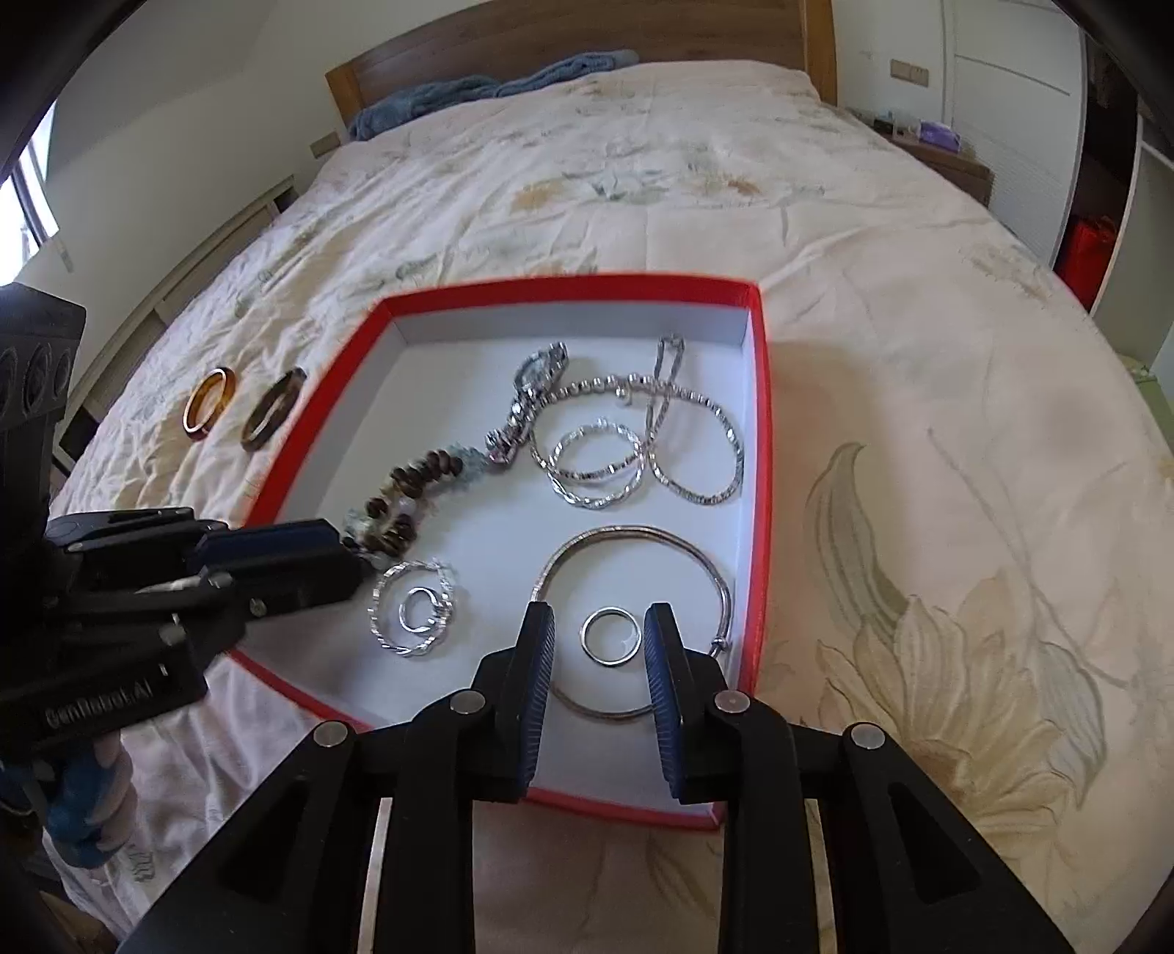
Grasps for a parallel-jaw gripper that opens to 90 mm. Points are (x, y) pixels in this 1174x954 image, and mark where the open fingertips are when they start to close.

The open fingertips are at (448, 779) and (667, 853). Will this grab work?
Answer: No

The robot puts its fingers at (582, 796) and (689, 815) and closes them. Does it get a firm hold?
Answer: No

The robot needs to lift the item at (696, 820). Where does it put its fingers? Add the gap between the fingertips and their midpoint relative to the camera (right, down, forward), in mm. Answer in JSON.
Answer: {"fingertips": [[627, 845], [644, 760]], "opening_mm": 28, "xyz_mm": [11, 88, 111]}

